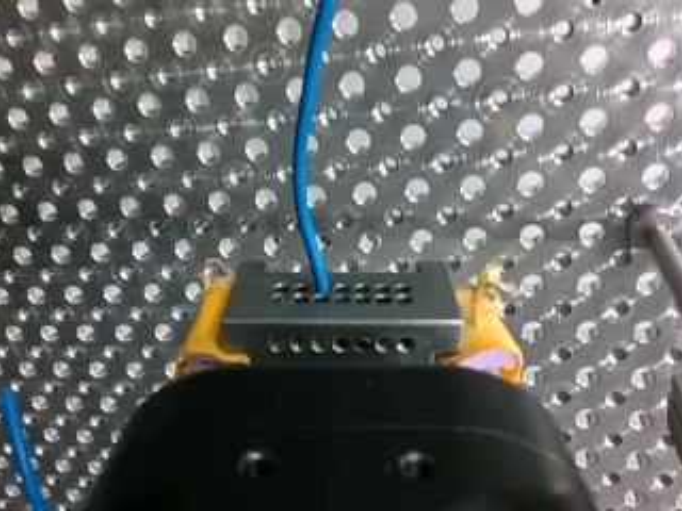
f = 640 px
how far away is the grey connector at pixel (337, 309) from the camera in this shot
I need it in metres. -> 0.114 m
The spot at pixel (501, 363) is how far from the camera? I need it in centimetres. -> 11.4 cm
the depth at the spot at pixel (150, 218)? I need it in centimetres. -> 26.6 cm
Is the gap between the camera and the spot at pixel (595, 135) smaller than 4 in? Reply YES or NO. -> NO
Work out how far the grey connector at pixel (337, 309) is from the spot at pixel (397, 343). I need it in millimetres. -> 12 mm
